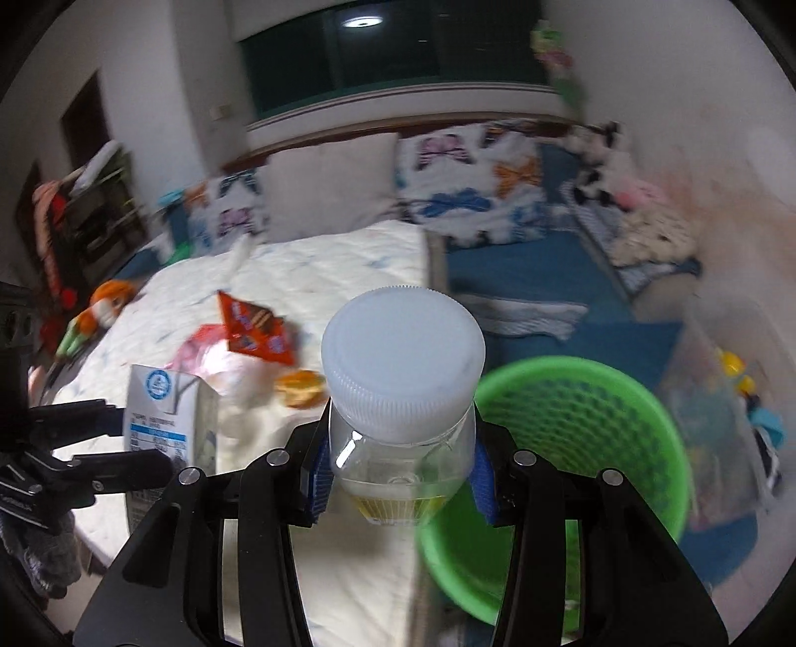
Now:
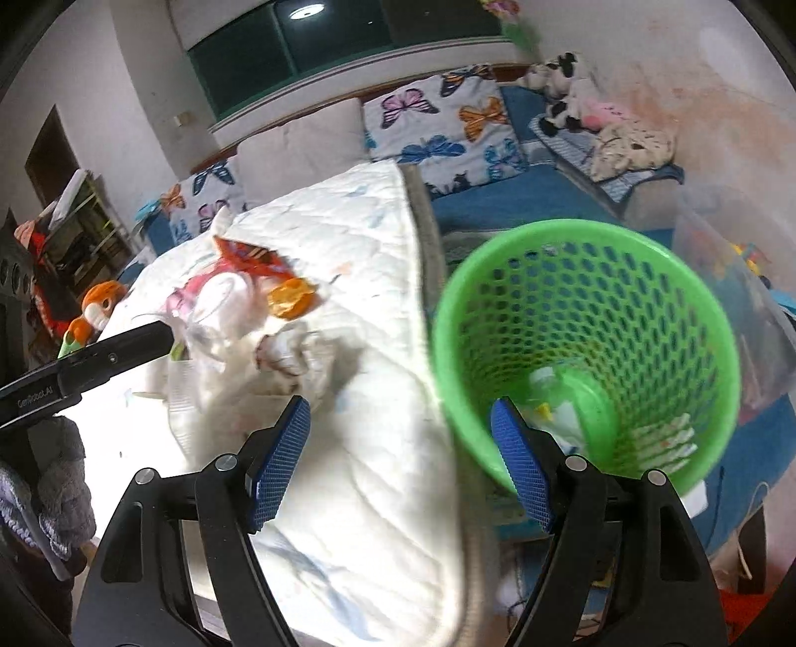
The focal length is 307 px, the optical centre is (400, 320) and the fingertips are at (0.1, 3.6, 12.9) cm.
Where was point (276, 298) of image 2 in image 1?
[284, 385]
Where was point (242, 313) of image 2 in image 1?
[252, 385]
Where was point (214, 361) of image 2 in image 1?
[224, 436]
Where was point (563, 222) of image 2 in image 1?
[568, 360]
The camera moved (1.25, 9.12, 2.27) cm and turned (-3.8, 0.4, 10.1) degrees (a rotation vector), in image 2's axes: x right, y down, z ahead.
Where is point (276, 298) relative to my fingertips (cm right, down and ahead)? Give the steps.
Match in image 1: (284, 385)
Lens distortion: too large to triangulate
Estimated depth ≈ 28.3 cm
Right of the camera ≈ -12.2 cm
Down from the camera ≈ -2.1 cm
Offset = (right, down, depth) − fingertips = (-12.2, -2.1, 28.3) − (0.1, 3.6, 12.9) = (-12.3, -5.7, 15.4) cm
Would the fingertips close on that exact spot? no
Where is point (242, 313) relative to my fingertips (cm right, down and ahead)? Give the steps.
Match in image 1: (252, 385)
Lens distortion: too large to triangulate
Estimated depth ≈ 29.3 cm
Right of the camera ≈ -16.7 cm
Down from the camera ≈ -0.8 cm
Offset = (right, down, depth) − fingertips = (-16.7, -0.8, 29.3) − (0.1, 3.6, 12.9) = (-16.8, -4.4, 16.4) cm
Would the fingertips close on that exact spot? no
